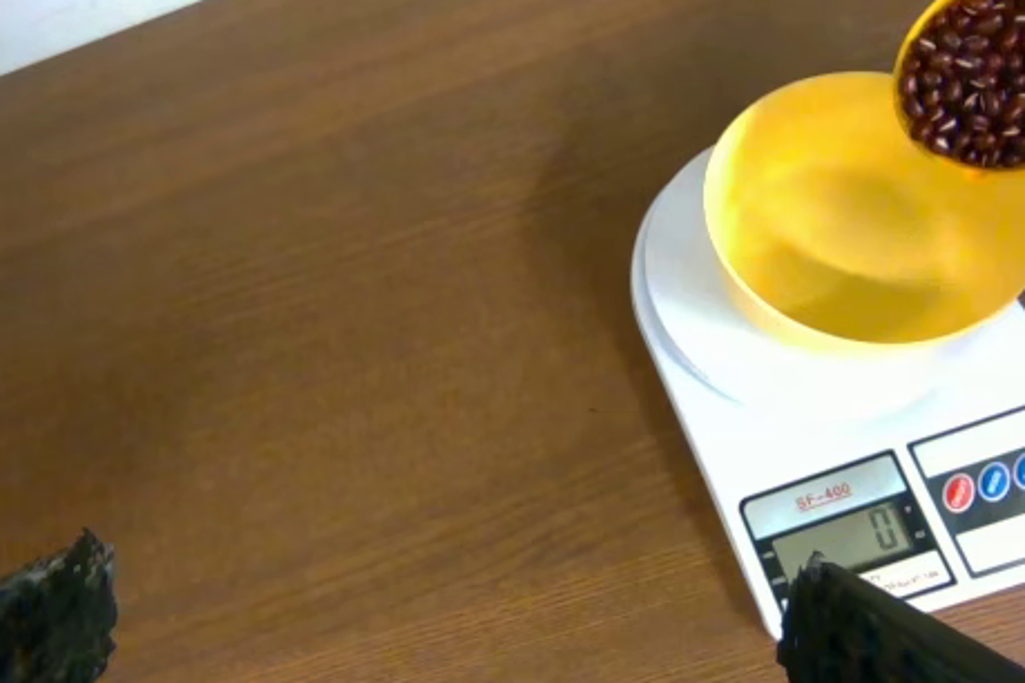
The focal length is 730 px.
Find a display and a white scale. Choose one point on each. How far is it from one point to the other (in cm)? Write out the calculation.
Display: at (865, 536), depth ≈ 29.2 cm
White scale: at (947, 481), depth ≈ 29.3 cm
Gap across the image ≈ 4.1 cm
Depth gap = 29.3 - 29.2 = 0.1 cm
Distance = √(gap across the image² + depth gap²) = √(4.1² + 0.1²) = 4.1 cm
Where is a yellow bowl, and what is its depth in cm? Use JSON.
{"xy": [878, 248], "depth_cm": 30.9}
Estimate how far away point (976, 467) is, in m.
0.292
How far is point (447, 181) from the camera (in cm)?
41.2
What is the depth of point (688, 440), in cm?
31.6
